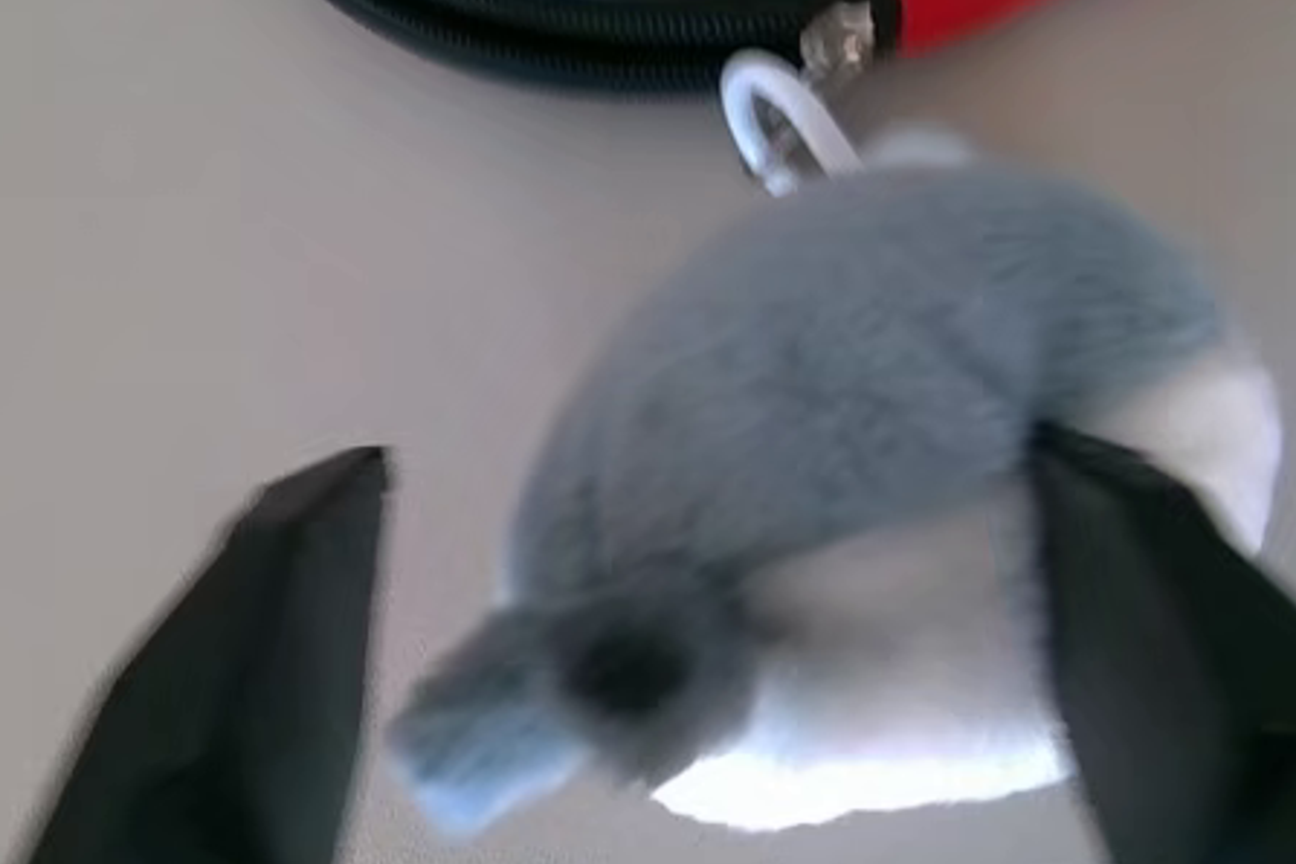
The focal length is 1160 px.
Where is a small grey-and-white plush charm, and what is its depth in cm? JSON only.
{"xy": [769, 616], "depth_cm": 11.4}
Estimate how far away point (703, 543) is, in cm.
11.5
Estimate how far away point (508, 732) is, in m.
0.114
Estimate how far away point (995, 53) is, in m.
0.200
